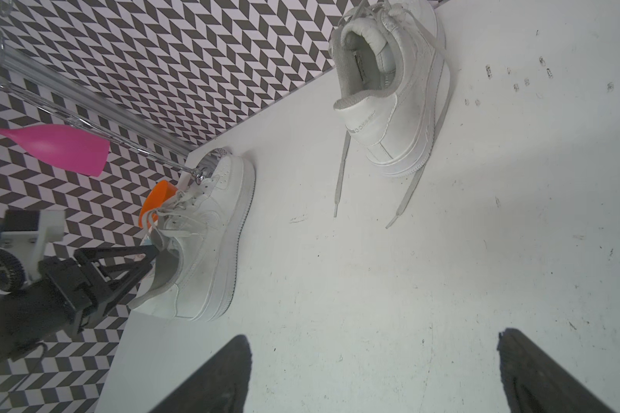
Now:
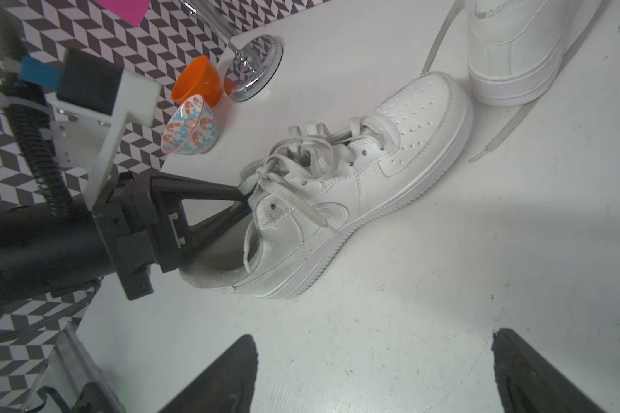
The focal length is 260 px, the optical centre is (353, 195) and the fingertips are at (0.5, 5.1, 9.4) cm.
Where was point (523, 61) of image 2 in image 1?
[397, 148]
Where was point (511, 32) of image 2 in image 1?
[376, 137]
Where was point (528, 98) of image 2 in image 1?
[416, 167]
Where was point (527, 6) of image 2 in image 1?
[379, 121]
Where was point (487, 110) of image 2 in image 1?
[392, 182]
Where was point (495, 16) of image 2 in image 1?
[360, 131]
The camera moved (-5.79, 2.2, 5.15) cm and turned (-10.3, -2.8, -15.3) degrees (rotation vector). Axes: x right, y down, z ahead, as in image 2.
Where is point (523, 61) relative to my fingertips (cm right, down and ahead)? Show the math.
Same point in image 1: (397, 148)
Lens distortion: small
Corrected for the turn = (397, 148) rotated by (10.3, 2.8, 15.3) degrees = (430, 113)
Shift in x = 430 - 523 = -93 px
Pixels from centre = 430 - 353 = 77 px
Depth = (focal length * move right - pixels from centre * move ahead) / shift = (260 * (-5.79) - 77 * 5.15) / (-93) = (-1505.4 - 396.55) / (-93) = -1901.95 / (-93) = 20.5 cm
Right of the camera: about 13.4 cm
Down from the camera: about -9.9 cm
From the fingertips = (right, down, depth) - fingertips = (13.4, -9.9, 20.5) - (0.5, 5.1, 9.4) = (12.9, -15.0, 11.1) cm
Between the fingers? no
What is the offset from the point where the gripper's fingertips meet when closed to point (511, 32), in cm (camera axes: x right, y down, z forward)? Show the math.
Same point in image 1: (376, 137)
Lens distortion: small
Corrected for the turn = (376, 137) rotated by (10.3, 2.8, 15.3) degrees = (412, 96)
Shift in x = 412 - 511 = -99 px
Pixels from centre = 412 - 353 = 59 px
Depth = (focal length * move right - pixels from centre * move ahead) / shift = (260 * (-5.79) - 59 * 5.15) / (-99) = (-1505.4 - 303.85) / (-99) = -1809.25 / (-99) = 18.3 cm
Right of the camera: about 11.0 cm
Down from the camera: about -10.8 cm
From the fingertips = (right, down, depth) - fingertips = (11.0, -10.8, 18.3) - (0.5, 5.1, 9.4) = (10.5, -15.9, 8.9) cm
Between the fingers? no
